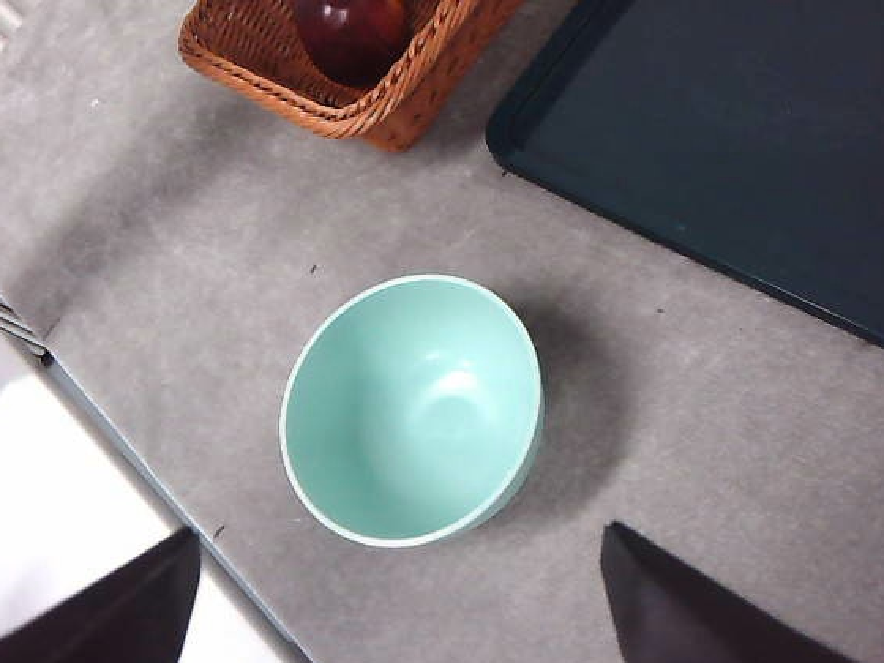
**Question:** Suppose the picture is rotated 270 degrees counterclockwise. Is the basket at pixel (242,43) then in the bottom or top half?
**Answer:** top

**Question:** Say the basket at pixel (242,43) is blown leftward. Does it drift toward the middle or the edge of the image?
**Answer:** the edge

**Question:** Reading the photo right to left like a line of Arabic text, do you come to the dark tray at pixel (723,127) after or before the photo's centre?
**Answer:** before

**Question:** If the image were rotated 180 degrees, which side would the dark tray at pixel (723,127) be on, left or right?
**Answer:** left

